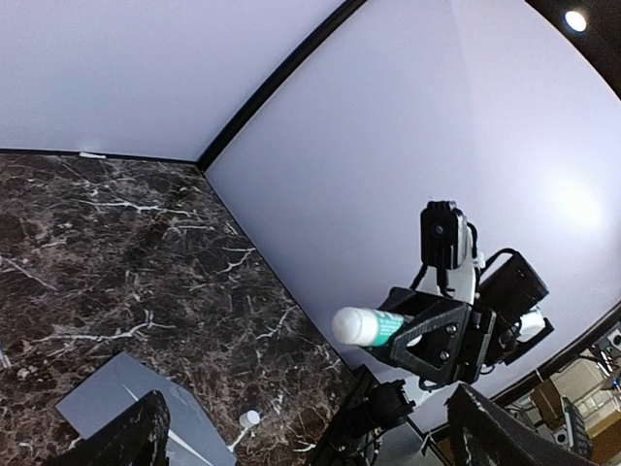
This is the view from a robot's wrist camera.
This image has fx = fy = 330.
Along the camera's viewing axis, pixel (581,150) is 0.551 meters out.
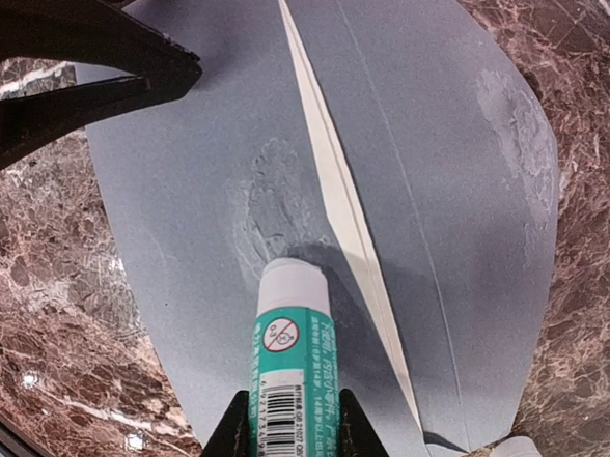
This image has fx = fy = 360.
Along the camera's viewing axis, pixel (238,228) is 0.119 meters out.
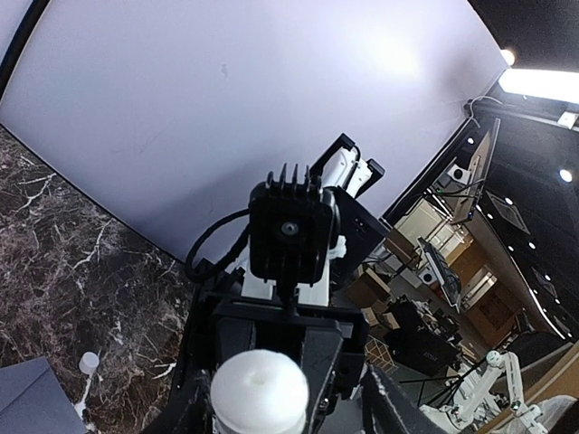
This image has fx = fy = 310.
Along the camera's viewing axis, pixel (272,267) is 0.147 meters out.
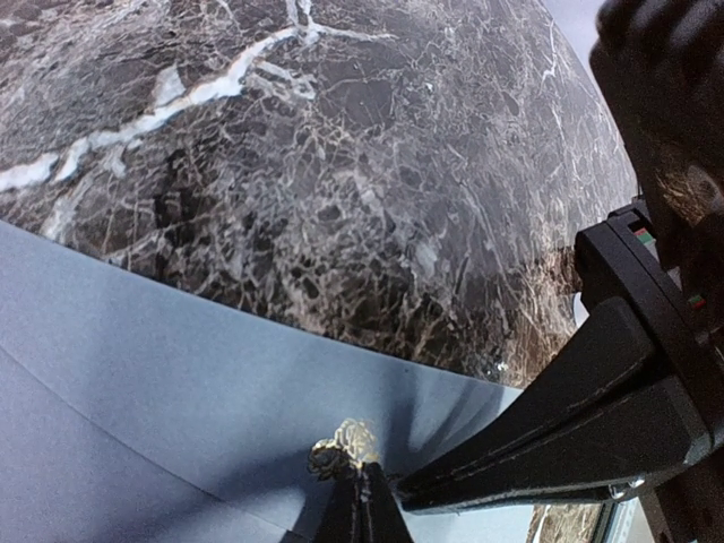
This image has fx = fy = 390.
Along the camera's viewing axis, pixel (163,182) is 0.082 meters out.
